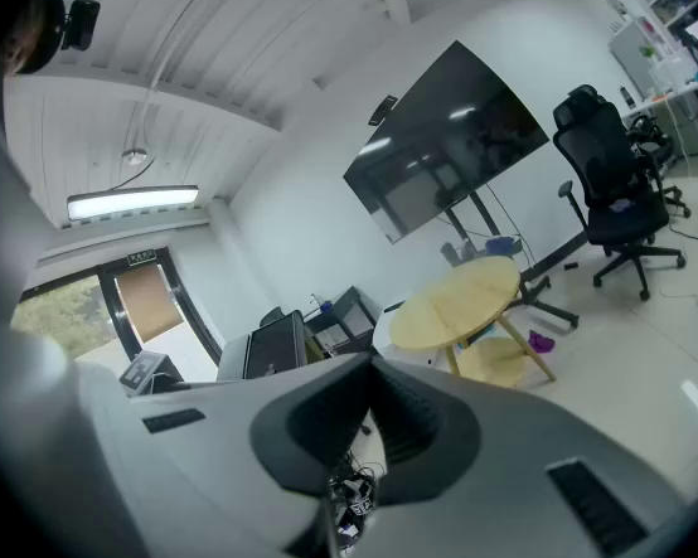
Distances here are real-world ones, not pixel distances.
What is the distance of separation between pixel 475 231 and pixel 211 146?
2.59 metres

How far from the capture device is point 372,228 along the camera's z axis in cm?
160.7

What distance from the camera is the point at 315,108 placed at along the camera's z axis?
1427 mm

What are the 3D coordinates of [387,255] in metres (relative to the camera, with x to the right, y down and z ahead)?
(0.337, -0.209, 1.630)

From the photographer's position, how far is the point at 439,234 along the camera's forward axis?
140.7 centimetres

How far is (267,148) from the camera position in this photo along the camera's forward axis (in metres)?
1.77

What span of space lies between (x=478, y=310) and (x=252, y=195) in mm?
2445

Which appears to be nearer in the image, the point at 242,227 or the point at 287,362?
the point at 287,362

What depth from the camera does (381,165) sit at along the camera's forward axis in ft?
3.59

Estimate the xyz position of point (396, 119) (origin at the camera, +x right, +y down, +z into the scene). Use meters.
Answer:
(0.258, -0.925, 0.858)

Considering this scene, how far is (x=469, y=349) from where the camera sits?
873 mm

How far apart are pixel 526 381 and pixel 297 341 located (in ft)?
3.68

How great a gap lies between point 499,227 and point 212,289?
2935mm

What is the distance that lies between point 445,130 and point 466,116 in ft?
0.44

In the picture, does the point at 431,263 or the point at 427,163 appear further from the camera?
the point at 431,263

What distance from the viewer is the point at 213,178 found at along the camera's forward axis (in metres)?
1.82

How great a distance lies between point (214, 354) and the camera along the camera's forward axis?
75.12 inches

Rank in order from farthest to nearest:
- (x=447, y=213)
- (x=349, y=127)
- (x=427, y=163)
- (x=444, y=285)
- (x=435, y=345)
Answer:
(x=349, y=127)
(x=447, y=213)
(x=427, y=163)
(x=444, y=285)
(x=435, y=345)

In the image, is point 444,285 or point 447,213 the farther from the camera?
point 447,213

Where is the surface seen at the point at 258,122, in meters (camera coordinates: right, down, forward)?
(-0.900, -1.460, 1.397)

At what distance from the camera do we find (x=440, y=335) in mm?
504

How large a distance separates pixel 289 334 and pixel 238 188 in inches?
106.78

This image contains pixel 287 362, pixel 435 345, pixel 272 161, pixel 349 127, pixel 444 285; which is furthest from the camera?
pixel 272 161
